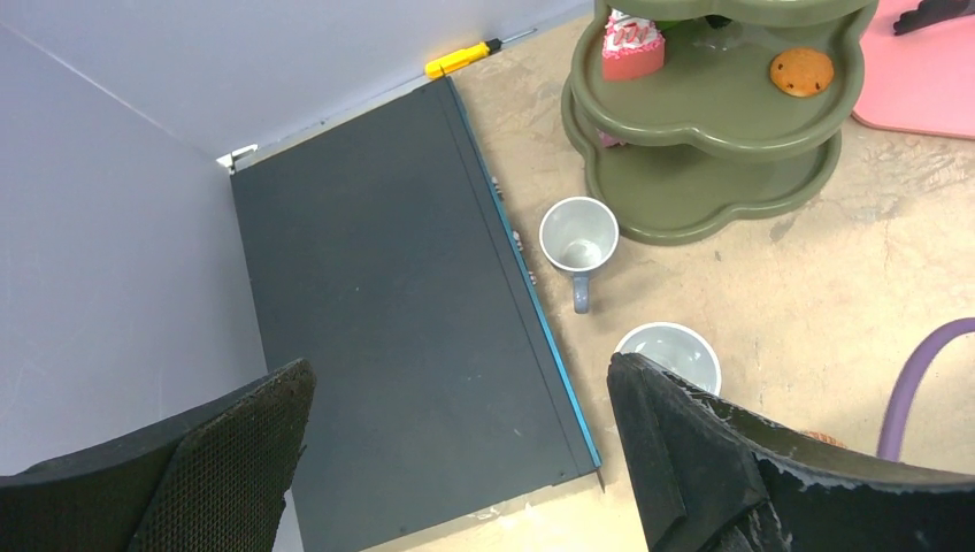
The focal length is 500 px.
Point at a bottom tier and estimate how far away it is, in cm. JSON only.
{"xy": [675, 192], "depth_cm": 50.7}
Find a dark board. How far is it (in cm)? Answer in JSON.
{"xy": [394, 293], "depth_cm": 50.4}
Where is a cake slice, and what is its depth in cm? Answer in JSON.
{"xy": [635, 39], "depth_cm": 37.7}
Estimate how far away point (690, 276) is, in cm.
48.9
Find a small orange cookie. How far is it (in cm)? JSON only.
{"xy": [800, 71], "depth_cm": 36.9}
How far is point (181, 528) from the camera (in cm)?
8.2
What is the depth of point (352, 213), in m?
0.54
